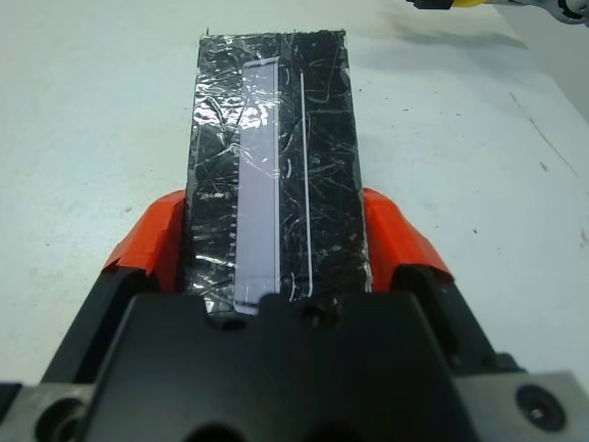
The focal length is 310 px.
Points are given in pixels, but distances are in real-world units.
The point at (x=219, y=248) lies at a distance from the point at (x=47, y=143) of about 12.3 centimeters.
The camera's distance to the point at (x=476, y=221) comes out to 16.8 centimeters.
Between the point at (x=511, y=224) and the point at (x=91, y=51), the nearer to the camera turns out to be the point at (x=511, y=224).
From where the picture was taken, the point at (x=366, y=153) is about 18.7 centimeters away.
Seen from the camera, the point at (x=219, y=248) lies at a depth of 9.9 centimeters.
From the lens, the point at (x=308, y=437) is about 4.0 centimeters away.
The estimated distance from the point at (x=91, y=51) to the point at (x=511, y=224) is 28.4 centimeters.
